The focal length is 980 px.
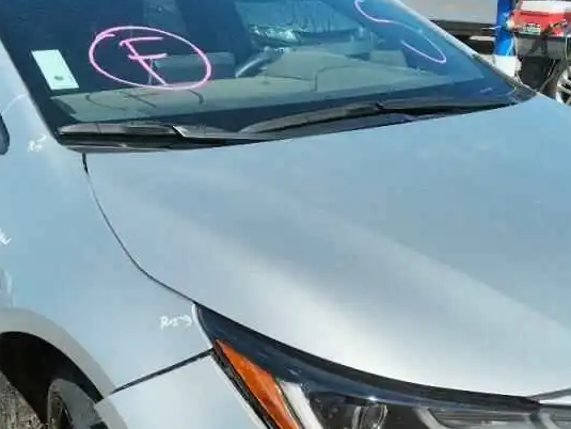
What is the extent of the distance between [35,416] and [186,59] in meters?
0.98

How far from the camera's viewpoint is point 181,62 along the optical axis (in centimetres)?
257

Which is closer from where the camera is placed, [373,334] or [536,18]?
[373,334]

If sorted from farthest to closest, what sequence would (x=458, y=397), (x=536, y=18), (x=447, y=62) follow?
1. (x=536, y=18)
2. (x=447, y=62)
3. (x=458, y=397)

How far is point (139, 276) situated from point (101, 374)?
0.62 feet

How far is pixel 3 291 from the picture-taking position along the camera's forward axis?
2.03 metres

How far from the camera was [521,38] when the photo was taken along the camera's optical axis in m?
6.51

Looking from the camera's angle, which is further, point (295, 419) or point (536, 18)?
point (536, 18)

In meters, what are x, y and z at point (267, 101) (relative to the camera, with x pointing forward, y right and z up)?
(2.48, -0.04, 0.28)

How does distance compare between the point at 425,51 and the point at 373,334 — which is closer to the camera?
the point at 373,334

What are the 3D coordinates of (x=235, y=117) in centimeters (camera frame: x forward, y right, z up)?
(236, -12, 23)

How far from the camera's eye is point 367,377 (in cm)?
156

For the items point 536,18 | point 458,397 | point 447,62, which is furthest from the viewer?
point 536,18

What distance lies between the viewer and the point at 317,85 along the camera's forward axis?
2.64 meters

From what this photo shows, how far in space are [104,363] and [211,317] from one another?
24cm

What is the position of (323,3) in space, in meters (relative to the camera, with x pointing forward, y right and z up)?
(3.13, 0.12, 0.65)

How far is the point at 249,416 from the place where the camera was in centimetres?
159

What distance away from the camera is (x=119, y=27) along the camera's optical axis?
2.56 meters

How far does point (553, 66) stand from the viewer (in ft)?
22.1

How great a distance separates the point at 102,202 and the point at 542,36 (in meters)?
4.93

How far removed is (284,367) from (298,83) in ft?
3.89

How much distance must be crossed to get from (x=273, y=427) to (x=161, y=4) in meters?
1.50

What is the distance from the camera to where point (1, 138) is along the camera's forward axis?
7.23ft
